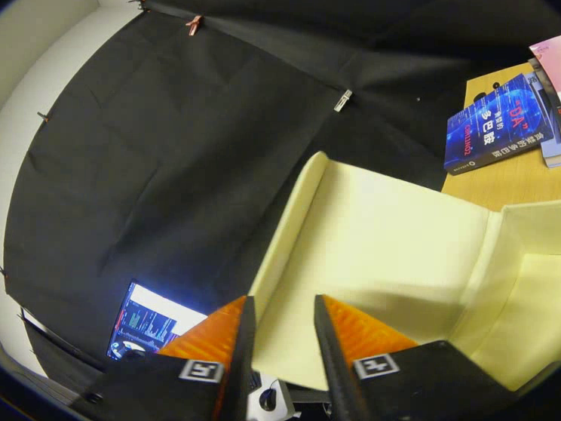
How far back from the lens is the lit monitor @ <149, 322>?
Roughly 0.628 meters from the viewpoint.
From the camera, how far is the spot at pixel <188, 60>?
Approximately 0.766 meters.
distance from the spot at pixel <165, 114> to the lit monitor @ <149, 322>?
0.822 meters or so.
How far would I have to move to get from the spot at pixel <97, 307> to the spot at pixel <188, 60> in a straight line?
Roughly 1.198 meters in a straight line.
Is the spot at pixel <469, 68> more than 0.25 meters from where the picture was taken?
Yes
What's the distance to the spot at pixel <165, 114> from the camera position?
It's 0.774 meters away.
